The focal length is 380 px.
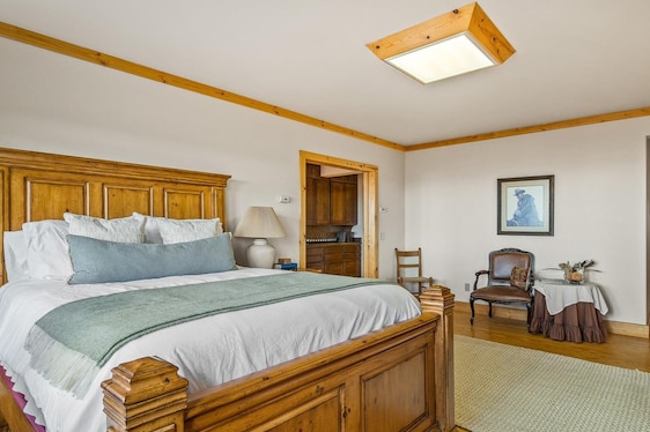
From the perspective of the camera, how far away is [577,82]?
343 cm

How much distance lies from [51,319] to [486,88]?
372cm

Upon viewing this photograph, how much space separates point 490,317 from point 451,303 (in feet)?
11.1

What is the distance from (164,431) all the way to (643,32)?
11.5 ft

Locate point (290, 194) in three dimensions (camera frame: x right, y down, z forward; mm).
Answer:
(-390, -247, 4455)

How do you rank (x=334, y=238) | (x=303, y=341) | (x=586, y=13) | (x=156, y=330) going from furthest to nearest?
(x=334, y=238), (x=586, y=13), (x=303, y=341), (x=156, y=330)

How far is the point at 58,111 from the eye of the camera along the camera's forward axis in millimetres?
2843

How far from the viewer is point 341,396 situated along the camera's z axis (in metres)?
1.49

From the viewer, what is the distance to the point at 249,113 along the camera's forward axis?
4039 millimetres

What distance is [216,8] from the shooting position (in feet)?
7.85

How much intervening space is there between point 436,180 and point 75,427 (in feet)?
18.2

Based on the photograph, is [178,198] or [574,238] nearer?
[178,198]

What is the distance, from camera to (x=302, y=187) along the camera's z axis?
15.0 feet

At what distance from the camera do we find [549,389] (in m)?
2.82

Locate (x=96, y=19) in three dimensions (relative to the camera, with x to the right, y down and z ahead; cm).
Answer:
(-147, -127, 255)

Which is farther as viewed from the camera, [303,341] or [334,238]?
[334,238]

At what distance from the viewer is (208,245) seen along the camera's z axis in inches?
111

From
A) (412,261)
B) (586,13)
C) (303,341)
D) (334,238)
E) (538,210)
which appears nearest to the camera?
(303,341)

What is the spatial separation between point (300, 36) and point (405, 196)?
4.03m

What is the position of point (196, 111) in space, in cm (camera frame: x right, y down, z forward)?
(-118, -96, 359)

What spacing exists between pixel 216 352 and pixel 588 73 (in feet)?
12.1

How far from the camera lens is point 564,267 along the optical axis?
14.5 ft
